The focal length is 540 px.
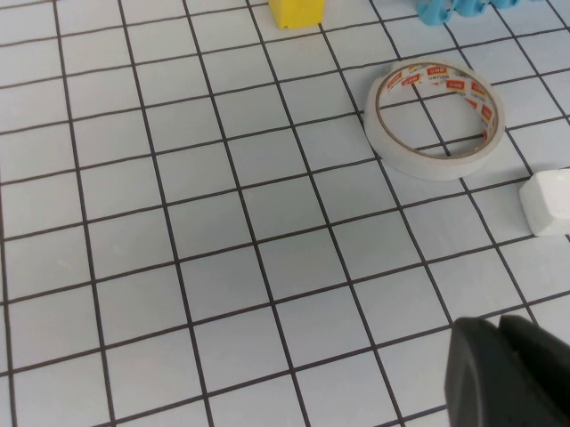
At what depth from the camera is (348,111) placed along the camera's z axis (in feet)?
1.348

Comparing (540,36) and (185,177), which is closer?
(185,177)

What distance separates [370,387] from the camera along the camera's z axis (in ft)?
1.026

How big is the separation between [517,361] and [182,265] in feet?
0.891

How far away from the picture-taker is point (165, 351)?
316mm

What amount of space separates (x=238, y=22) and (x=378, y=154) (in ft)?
0.556

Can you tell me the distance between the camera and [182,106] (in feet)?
1.331

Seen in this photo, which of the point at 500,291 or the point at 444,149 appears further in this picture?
the point at 444,149

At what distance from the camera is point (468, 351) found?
0.100 metres

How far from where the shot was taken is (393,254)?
1.162ft

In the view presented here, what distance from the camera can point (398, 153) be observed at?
1.226 feet

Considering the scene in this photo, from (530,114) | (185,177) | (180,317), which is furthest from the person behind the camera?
(530,114)

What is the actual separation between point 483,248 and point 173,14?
1.010 ft

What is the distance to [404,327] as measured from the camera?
331 millimetres

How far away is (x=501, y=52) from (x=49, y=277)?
383mm

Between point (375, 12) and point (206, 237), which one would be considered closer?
point (206, 237)

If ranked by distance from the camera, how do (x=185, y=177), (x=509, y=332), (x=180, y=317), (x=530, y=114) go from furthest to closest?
(x=530, y=114), (x=185, y=177), (x=180, y=317), (x=509, y=332)

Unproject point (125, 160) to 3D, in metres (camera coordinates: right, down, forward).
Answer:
(-0.113, -0.041, 0.379)

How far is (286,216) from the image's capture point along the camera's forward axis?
36.3 cm

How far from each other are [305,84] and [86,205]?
0.612ft

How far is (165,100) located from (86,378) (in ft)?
0.679

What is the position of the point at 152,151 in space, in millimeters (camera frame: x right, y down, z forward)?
(-95, -48, 384)

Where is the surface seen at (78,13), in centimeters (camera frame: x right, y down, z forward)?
(-17.1, -16.9, 44.8)
